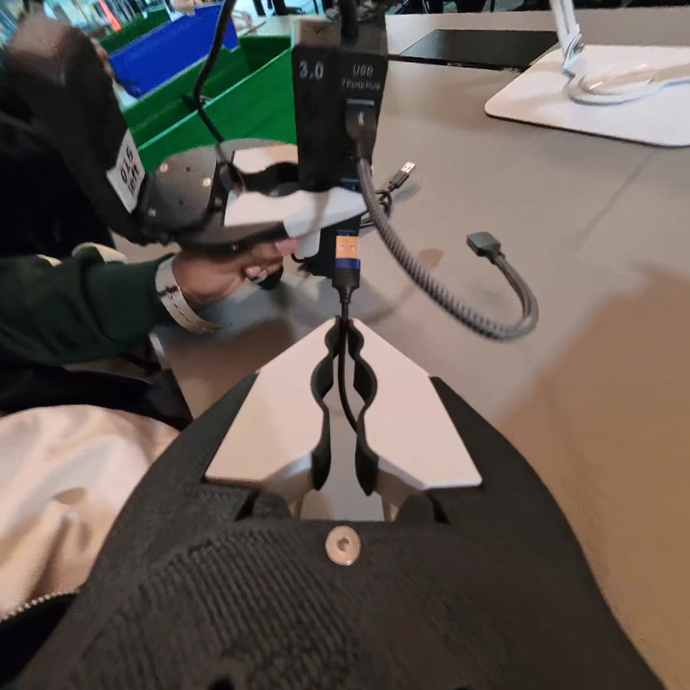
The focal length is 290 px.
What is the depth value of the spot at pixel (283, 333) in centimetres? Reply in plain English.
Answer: About 27.8 cm from the camera.
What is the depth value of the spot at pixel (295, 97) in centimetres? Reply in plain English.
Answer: Roughly 14.8 cm.
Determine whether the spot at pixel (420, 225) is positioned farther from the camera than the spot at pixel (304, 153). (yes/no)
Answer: Yes
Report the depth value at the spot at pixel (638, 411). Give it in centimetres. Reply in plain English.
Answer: 17.2 cm.
